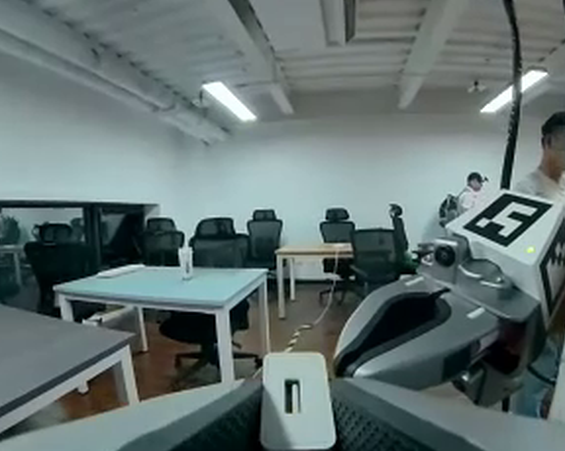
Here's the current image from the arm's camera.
Operator: Depth reading at the spot at (155, 318) in centimetres?
Robot: 294
Operator: Depth reading at the spot at (414, 236) in centimetres?
Robot: 370
Operator: Depth reading at the spot at (456, 195) in centimetres?
Robot: 358
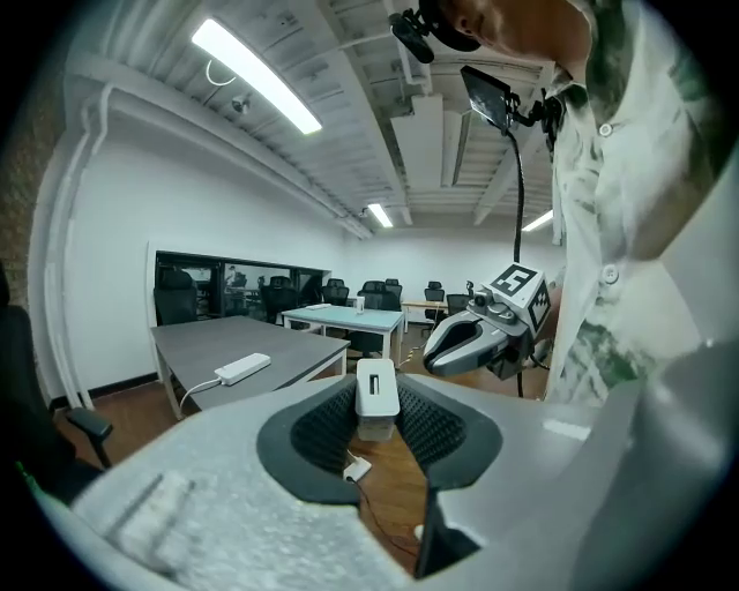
Operator: Depth reading at the spot at (292, 286) in centimetres?
Robot: 211
Operator: Depth reading at the spot at (268, 192) in centimetres?
Robot: 214
Operator: Depth reading at the spot at (484, 375) in centimetres?
Robot: 181
